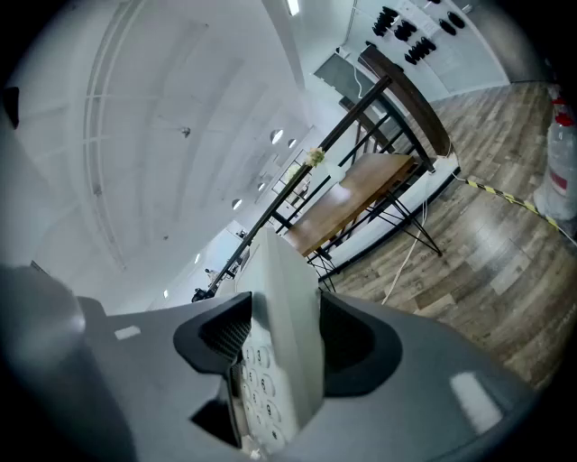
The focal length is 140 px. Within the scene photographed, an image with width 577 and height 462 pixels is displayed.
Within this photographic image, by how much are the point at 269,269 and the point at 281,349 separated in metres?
0.051

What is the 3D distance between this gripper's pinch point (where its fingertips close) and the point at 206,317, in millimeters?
63

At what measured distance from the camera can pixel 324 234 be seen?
0.827 metres

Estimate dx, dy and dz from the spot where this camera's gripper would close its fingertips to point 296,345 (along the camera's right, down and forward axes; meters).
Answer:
(0.012, 0.017, -0.039)

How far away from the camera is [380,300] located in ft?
2.551

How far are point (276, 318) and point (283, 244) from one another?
0.053m

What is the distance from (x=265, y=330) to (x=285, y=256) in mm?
53

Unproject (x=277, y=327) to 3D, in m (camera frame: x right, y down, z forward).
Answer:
(-0.006, 0.058, 0.071)

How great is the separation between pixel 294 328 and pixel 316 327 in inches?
0.86

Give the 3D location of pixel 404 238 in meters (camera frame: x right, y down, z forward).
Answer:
(0.947, 0.073, 0.909)

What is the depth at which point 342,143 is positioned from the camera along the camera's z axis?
261.8cm

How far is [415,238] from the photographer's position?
0.816m

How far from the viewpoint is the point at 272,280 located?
88 millimetres

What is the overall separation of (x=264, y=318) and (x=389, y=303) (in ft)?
3.313

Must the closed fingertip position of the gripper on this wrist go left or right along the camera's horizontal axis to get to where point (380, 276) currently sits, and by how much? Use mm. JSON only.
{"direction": "right", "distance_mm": 723}

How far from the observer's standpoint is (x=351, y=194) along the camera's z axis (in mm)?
846

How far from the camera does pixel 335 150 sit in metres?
2.666

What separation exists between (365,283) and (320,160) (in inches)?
44.07

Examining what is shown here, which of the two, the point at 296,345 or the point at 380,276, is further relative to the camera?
the point at 380,276

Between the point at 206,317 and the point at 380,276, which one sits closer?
the point at 206,317

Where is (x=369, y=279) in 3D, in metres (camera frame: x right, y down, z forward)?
(0.663, 0.405, 0.981)

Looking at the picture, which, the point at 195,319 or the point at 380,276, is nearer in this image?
the point at 195,319

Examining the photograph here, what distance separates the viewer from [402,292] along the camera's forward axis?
0.669 meters

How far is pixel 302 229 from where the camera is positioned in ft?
4.134
